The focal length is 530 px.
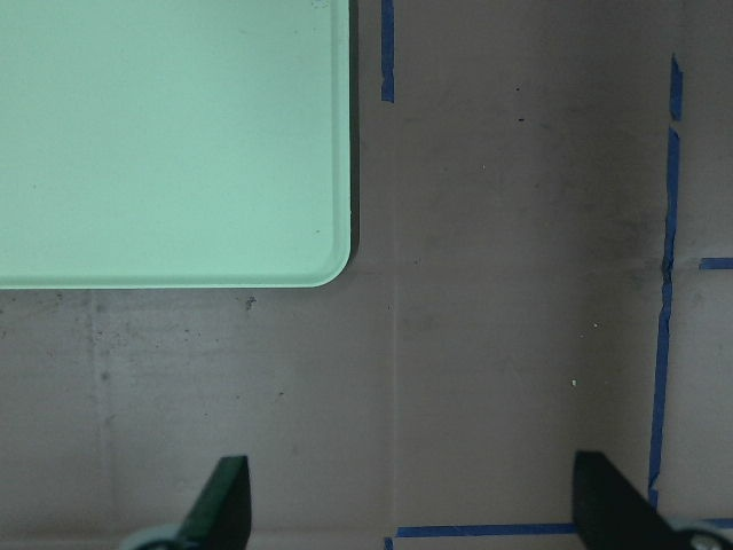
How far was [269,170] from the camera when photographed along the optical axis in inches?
16.87

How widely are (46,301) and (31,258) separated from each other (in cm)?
3.7

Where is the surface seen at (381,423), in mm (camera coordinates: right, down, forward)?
(7, 131, 456)

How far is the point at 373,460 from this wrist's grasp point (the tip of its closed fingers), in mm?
317

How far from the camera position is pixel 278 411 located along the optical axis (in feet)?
1.481

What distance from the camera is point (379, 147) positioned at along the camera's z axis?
0.430m

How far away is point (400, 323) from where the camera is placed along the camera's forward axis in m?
0.446

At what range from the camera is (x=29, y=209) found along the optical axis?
423mm

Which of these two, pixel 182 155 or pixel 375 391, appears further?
pixel 375 391

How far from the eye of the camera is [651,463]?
0.469m

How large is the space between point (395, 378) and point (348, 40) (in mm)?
278

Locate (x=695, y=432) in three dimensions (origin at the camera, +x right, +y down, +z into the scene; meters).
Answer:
(0.285, 0.143, 0.467)

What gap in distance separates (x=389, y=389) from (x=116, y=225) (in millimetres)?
262

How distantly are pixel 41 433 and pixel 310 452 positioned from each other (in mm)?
229

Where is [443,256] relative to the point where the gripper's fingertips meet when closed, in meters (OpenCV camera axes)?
(0.048, -0.073, 0.282)

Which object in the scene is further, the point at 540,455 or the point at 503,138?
the point at 540,455

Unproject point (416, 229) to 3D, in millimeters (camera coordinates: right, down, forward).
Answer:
(35, -34, 438)

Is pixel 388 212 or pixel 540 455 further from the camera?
pixel 540 455

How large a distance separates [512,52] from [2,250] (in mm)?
442

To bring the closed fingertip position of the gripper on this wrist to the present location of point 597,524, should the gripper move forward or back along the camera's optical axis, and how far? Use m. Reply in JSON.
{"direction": "back", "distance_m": 0.029}

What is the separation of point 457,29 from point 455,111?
0.064 metres

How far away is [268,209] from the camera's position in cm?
43.2

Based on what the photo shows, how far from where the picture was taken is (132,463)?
45.4 cm

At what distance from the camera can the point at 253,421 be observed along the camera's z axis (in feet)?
1.482

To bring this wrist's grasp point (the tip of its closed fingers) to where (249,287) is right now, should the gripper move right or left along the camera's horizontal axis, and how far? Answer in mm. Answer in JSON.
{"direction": "left", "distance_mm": 113}
